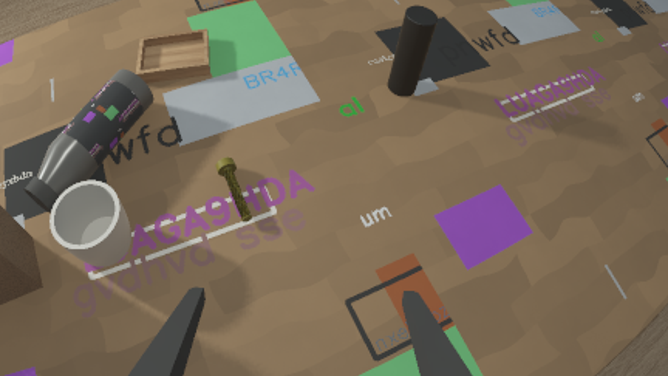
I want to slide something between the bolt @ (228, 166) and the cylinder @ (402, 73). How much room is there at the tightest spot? 6 inches
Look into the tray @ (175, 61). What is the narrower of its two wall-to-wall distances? 2 inches
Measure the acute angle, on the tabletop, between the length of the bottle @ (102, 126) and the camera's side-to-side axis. 66°
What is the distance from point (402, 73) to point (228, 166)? 7 inches
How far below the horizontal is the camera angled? 58°
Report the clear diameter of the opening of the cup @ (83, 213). 2 inches
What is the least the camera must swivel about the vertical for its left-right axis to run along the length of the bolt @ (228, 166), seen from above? 64°
